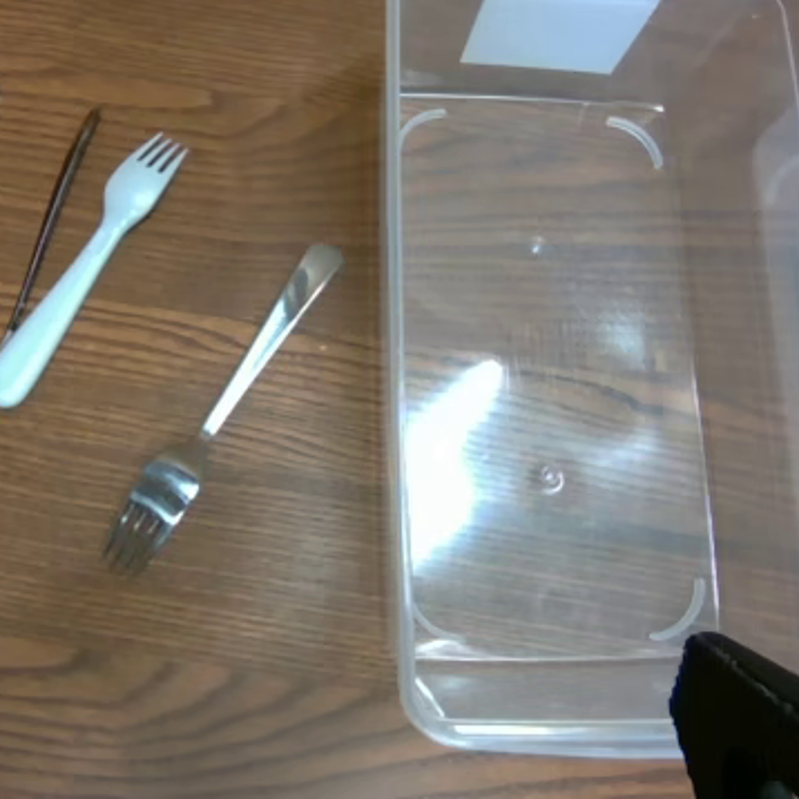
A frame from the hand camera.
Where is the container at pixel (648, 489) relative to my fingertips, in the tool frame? right by 15.8 cm, then down by 12.4 cm, then forward by 22.9 cm
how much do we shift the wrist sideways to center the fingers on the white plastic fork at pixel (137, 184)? left by 9.4 cm
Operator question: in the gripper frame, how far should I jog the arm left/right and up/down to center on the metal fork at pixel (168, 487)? left by 7.2 cm, then down by 11.2 cm
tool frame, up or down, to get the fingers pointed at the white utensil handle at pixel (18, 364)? down
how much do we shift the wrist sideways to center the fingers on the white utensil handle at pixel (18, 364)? left by 14.3 cm
